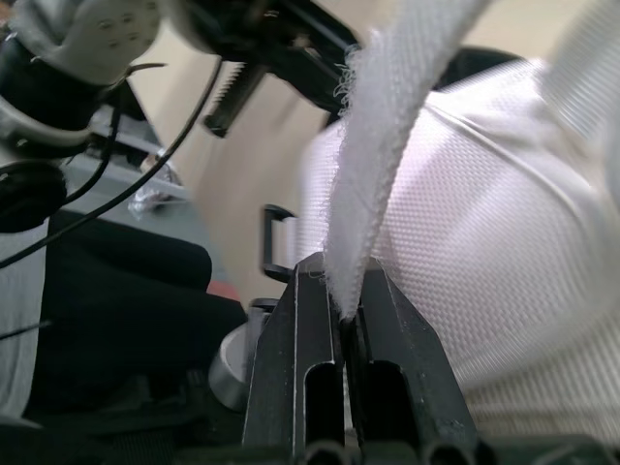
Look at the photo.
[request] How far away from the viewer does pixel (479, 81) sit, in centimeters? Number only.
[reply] 11.8
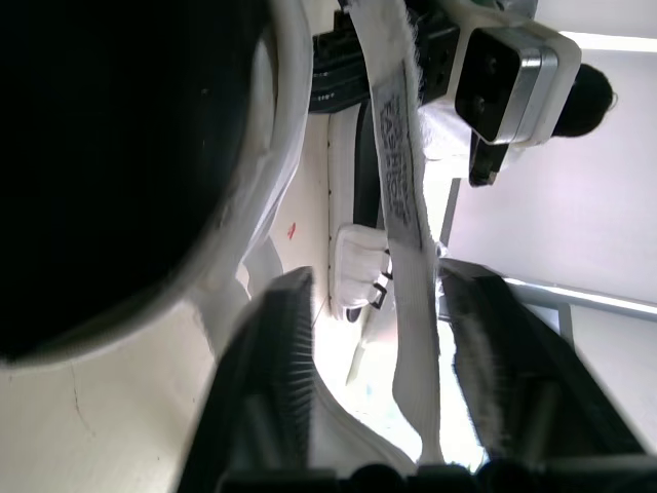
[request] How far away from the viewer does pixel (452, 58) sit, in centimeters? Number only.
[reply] 16.7
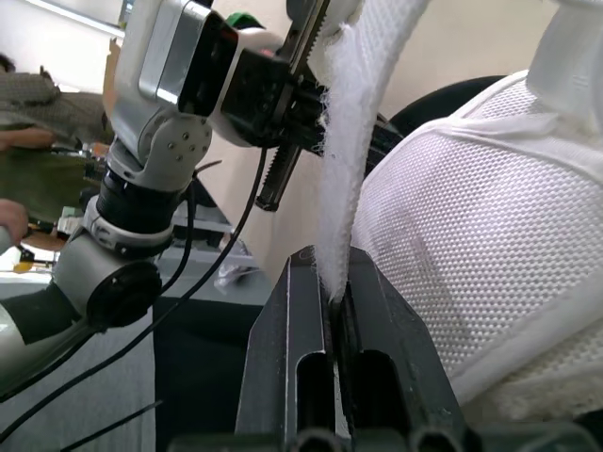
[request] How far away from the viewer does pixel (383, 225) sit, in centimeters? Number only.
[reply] 12.2
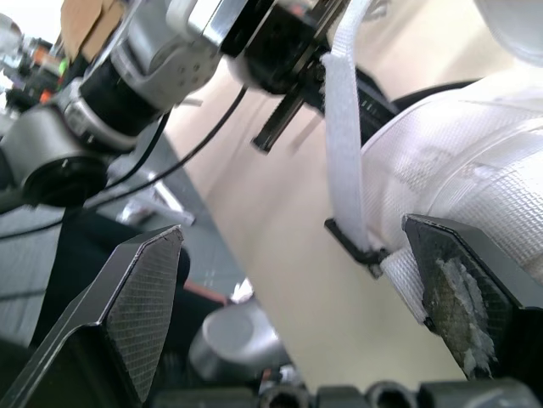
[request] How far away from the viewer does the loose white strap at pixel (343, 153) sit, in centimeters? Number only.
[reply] 11.4
